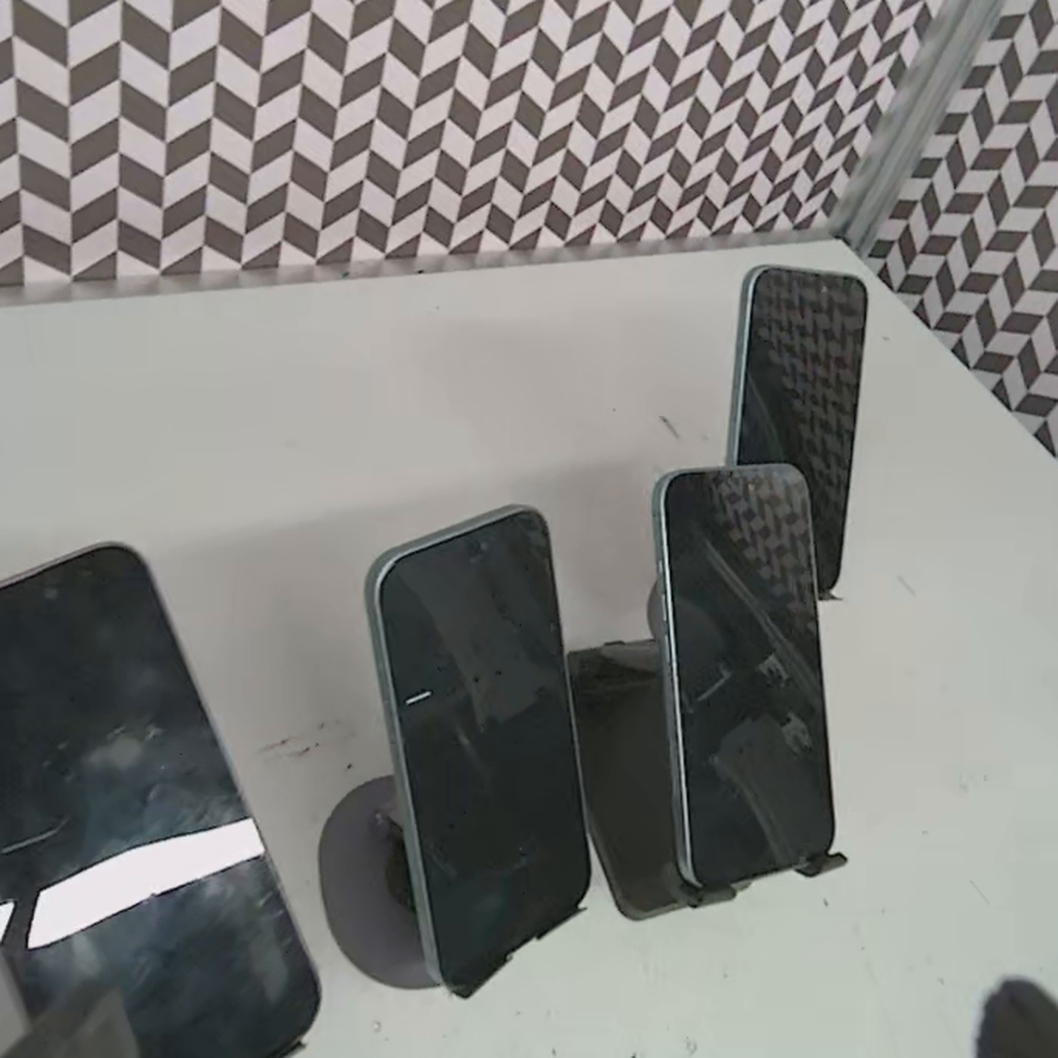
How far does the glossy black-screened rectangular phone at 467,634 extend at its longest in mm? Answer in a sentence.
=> It's about 147 millimeters long.
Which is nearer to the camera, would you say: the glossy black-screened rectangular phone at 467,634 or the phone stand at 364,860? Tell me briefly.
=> Closer: the glossy black-screened rectangular phone
